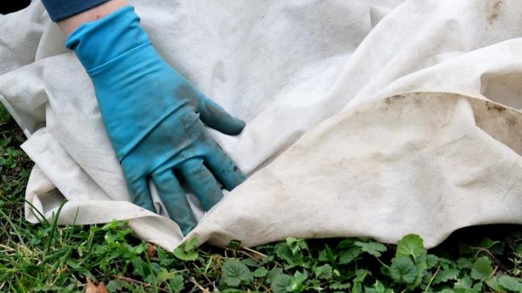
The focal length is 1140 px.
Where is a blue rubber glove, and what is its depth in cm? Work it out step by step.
Location: (156, 118)
Edge pixels: (95, 21), (209, 206)
Span in pixels = sqrt((209 - 95)^2 + (206 - 21)^2) = 217 px
Actual span ≈ 26.3 cm
Distance from the camera = focal length * actual span / span in pixels = 1140 * 26.3 / 217 = 138.2 cm
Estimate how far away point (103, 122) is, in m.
1.427
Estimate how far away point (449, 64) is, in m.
1.337
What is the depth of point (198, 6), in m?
1.501
